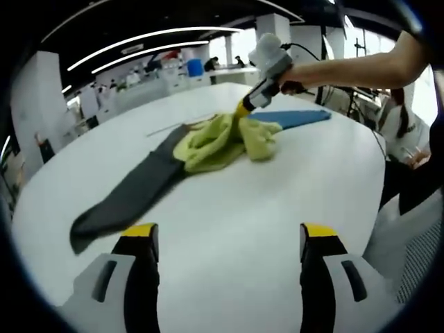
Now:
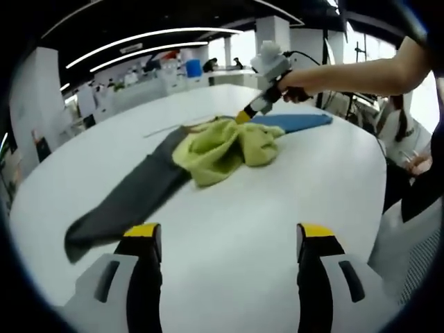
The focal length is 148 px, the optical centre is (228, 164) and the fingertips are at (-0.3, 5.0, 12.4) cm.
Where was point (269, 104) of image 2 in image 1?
[269, 99]
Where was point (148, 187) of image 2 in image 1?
[150, 181]
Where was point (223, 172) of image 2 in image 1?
[223, 167]
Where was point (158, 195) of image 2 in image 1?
[160, 189]
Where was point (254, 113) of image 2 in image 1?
[253, 108]
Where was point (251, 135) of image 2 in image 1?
[249, 131]
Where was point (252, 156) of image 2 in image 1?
[251, 152]
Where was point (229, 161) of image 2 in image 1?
[229, 157]
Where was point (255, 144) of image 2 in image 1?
[254, 140]
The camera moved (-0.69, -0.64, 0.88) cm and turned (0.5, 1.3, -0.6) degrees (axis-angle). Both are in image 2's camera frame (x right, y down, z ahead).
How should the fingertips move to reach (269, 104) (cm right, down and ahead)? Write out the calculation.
In image 1: (269, 99)
Lens distortion: small
With the camera's turn undone = (269, 99) rotated by (-0.5, -1.3, 0.6) degrees = (266, 101)
Shift in x = 266 - 269 = -3 px, too small to triangulate
Estimated depth ≈ 27.1 cm
Right of the camera ≈ 8.3 cm
Down from the camera ≈ -12.0 cm
Offset = (right, down, depth) - fingertips = (8.3, -12.0, 27.1) - (-0.3, 5.0, 12.4) = (8.6, -17.0, 14.7) cm
Would the fingertips close on that exact spot? no
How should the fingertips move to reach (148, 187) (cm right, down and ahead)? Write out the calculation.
In image 1: (150, 181)
Lens distortion: too large to triangulate
Estimated depth ≈ 23.4 cm
Right of the camera ≈ -14.3 cm
Down from the camera ≈ 4.2 cm
Offset = (right, down, depth) - fingertips = (-14.3, 4.2, 23.4) - (-0.3, 5.0, 12.4) = (-14.0, -0.8, 11.0) cm
Would the fingertips close on that exact spot? no
